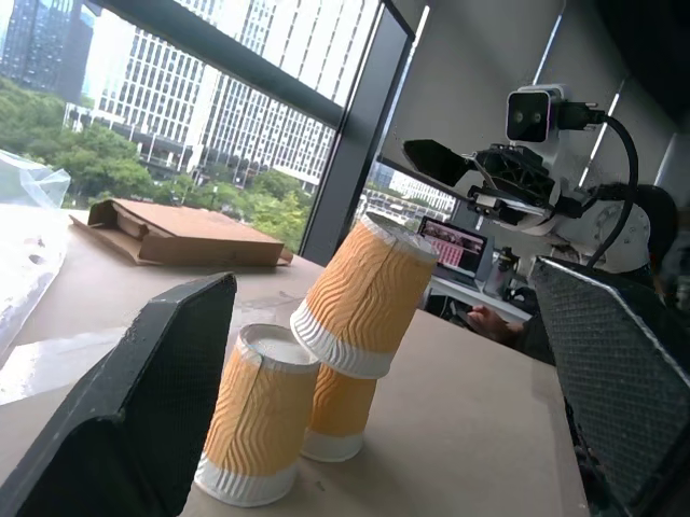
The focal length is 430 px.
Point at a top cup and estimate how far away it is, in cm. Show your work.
Position in the image: (367, 297)
Opposite edges: (322, 274), (410, 318)
Span in the image = √((410 - 322)² + (318 - 274)²) = 98 px
True span ≈ 6.5 cm
Depth = focal length · true span / span in the image = 430 · 6.5 / 98 = 28.5 cm
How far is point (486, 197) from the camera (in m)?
0.407
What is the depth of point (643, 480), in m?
0.063
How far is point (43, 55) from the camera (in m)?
0.920
